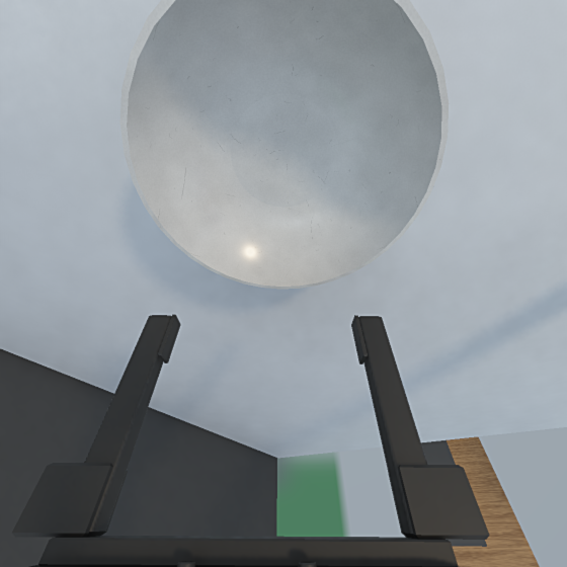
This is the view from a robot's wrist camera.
Query: What depth would a depth sensor at the camera report for the point at <563, 142> in centimetres? Return JSON.
Result: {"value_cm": 18.0}
Query: What depth would a depth sensor at the camera report for the point at <330, 94> in centimetres? Return JSON.
Result: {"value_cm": 15.6}
Query: What depth would a depth sensor at the camera report for the point at <261, 52> in centimetres? Return JSON.
Result: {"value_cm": 13.6}
